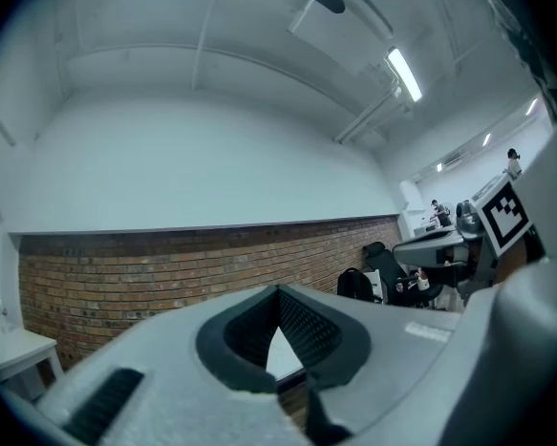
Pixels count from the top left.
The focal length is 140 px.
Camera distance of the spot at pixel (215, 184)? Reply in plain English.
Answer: Depth: 36.8 inches.
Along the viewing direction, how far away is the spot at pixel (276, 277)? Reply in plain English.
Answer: Roughly 43.2 inches from the viewpoint.
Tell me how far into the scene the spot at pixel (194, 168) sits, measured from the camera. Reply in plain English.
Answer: Looks like 34.9 inches.
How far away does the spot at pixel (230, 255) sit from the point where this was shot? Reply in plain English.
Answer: I'd estimate 38.9 inches.
